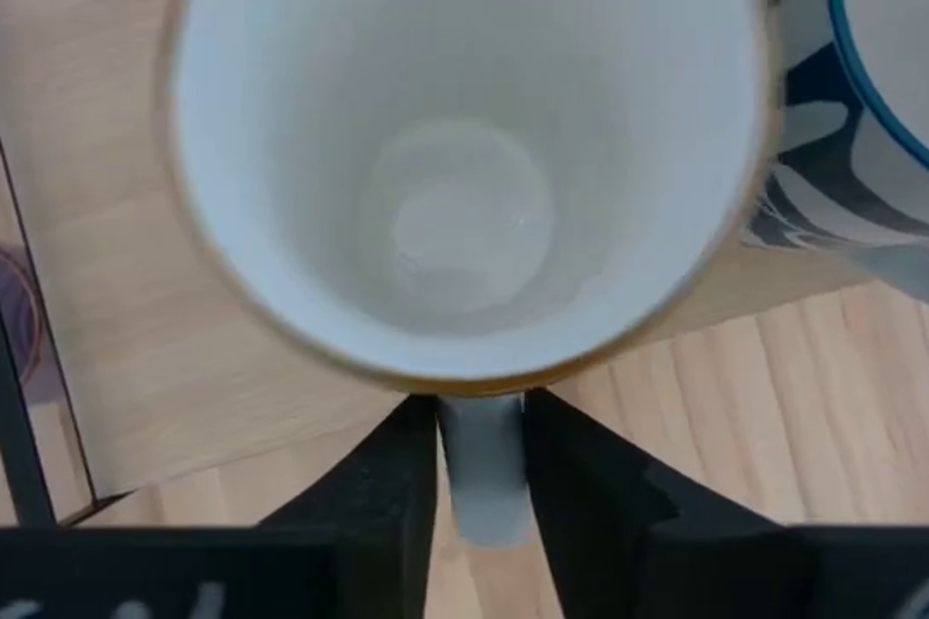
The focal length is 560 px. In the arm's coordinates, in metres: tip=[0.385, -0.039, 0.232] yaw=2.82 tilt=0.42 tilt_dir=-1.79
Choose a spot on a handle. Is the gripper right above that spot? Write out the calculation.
Handle: pixel (480, 420)
Spot straight below the gripper: (487, 405)
Error right in the picture ≈ -0.002 m
Error up in the picture ≈ -0.002 m
Picture right, in the arm's axes = (cos(yaw), sin(yaw)) = (cos(2.82), sin(2.82)) = (-0.949, 0.316)
Picture up, in the arm's axes = (-sin(yaw), cos(yaw)) = (-0.316, -0.949)
Move = error right × picture right + error up × picture up = -0.002 × (-0.949, 0.316) + (-0.002) × (-0.316, -0.949) = (0.003, 0.001) m
Target = tip + move = (0.385, -0.039) + (0.003, 0.001) = (0.388, -0.038) m
Length of the move = √(0.003² + 0.001²) = 0.003 m
Lined up (within 0.02 m)? 0.003 < 0.02, so yes
